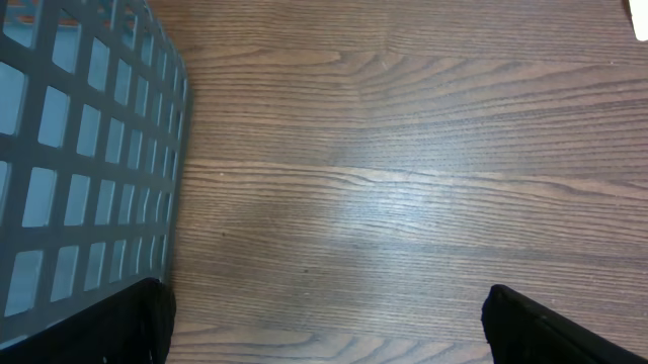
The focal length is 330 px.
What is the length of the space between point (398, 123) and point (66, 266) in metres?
0.289

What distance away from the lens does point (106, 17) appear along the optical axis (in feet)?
0.602

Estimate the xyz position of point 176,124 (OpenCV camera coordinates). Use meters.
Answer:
(-0.134, -0.052, 0.293)

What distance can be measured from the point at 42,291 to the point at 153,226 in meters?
0.114

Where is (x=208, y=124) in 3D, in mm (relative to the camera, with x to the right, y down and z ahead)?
(-123, -61, 343)

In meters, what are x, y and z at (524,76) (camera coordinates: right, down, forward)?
(0.209, -0.112, 0.341)

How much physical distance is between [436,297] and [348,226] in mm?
109

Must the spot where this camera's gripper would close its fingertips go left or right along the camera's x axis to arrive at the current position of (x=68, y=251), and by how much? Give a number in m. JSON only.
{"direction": "left", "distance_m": 0.128}

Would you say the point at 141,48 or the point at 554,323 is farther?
the point at 141,48

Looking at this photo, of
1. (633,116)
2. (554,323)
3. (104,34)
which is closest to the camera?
(554,323)

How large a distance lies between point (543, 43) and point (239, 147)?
0.338 meters

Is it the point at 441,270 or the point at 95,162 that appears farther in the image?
the point at 441,270

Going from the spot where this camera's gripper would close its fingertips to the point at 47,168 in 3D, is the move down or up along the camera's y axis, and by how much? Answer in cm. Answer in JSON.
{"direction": "up", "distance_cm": 4.0}

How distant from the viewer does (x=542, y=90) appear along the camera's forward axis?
339 mm

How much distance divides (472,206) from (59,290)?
1.067ft

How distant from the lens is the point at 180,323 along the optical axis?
1.057 feet

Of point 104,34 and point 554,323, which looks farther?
point 104,34

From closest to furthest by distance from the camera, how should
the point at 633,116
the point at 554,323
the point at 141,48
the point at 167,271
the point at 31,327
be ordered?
the point at 554,323, the point at 31,327, the point at 141,48, the point at 167,271, the point at 633,116

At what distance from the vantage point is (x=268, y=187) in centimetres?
33.4

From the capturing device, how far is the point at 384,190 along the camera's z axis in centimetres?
33.1

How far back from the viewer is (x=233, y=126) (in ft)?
1.122

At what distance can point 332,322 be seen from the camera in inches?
12.56

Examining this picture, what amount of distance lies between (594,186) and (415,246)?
19.1cm

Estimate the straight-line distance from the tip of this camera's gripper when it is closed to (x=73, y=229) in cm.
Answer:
14.6

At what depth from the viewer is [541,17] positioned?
34.8cm

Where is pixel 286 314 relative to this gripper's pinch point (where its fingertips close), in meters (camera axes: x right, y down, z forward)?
(-0.038, 0.095, 0.225)

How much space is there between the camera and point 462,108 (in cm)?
33.9
